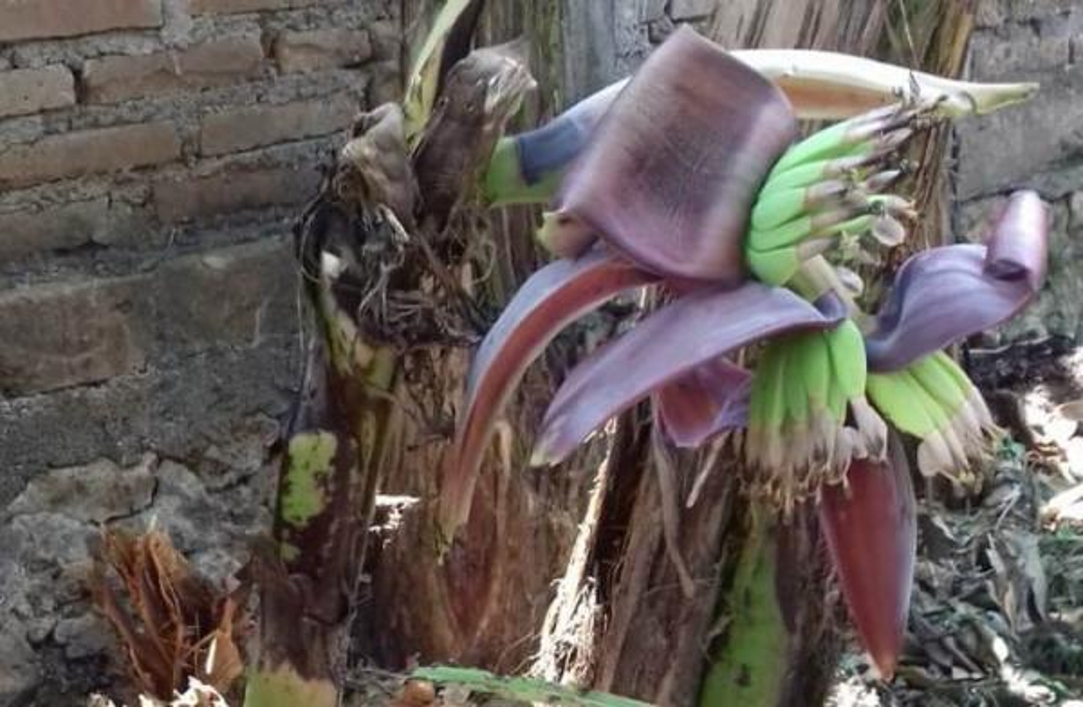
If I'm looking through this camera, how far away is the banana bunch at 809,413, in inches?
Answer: 81.2 in
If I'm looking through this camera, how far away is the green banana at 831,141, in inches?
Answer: 81.6 in
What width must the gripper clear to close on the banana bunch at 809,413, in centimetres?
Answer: 11.6 cm
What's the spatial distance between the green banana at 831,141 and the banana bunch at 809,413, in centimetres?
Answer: 22.7 cm
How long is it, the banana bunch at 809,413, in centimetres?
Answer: 16.2 cm
